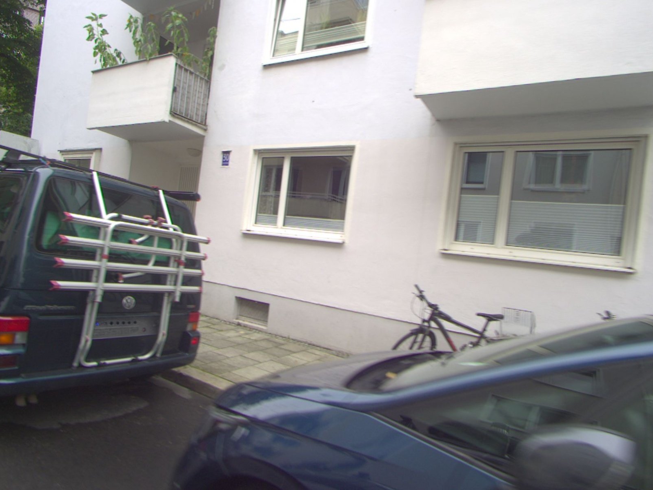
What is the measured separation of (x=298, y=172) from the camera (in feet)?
31.0

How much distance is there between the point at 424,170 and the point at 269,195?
2992mm

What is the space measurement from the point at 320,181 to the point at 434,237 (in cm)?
557

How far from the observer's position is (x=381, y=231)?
551cm

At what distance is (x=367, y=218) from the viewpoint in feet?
18.5

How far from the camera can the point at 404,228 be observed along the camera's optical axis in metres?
5.35

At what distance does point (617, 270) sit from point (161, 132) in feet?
24.5

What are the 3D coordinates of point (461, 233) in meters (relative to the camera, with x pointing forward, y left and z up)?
(5.08, -1.72, 0.13)

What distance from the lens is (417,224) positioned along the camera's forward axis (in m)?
5.25

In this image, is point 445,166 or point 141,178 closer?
point 445,166

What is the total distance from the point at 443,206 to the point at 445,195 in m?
0.13

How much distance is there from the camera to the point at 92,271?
2.90 metres

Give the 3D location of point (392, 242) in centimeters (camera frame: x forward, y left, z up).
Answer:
(541, -89, 4)

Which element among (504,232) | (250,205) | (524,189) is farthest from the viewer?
(524,189)

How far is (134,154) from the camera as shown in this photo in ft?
28.7

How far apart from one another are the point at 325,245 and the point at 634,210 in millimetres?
3720

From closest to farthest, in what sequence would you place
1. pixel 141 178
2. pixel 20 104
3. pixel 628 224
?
pixel 628 224
pixel 141 178
pixel 20 104

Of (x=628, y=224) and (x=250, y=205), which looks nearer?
(x=628, y=224)

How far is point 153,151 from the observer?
913 cm

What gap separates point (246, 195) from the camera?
6.86m

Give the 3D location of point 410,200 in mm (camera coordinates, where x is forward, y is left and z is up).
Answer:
(5333, -1112, 569)

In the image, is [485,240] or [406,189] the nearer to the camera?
[485,240]

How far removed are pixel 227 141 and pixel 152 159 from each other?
286cm
